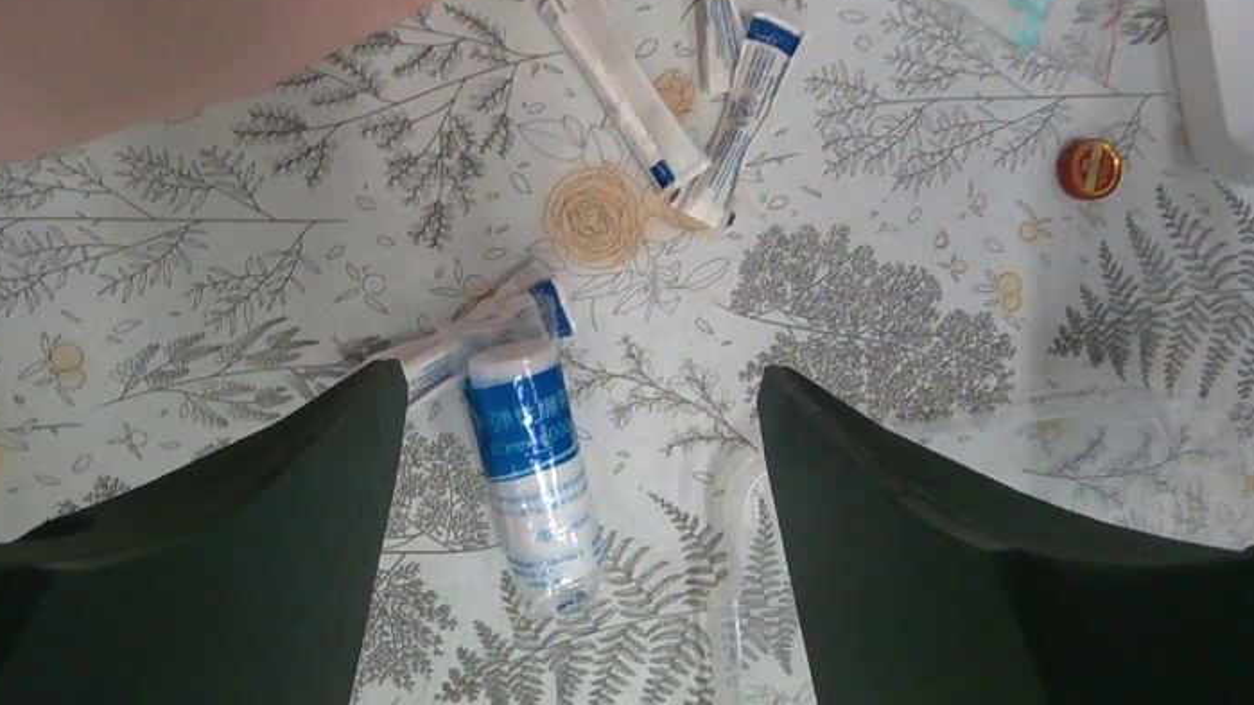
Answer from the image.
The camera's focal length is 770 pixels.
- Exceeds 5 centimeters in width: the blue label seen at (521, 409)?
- no
